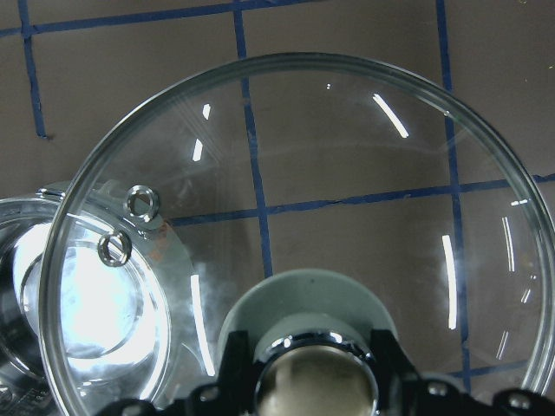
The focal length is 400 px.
- range to the surface at (158, 66) (cm): 46.1
- farther from camera (the surface at (469, 388) vs the surface at (263, 360)): surface at (469, 388)
- the surface at (454, 323) depth estimate (cm): 49.7
- Distance (the surface at (131, 44), the surface at (454, 323)) (cm): 51.1
- the surface at (298, 349) depth value (cm): 12.5
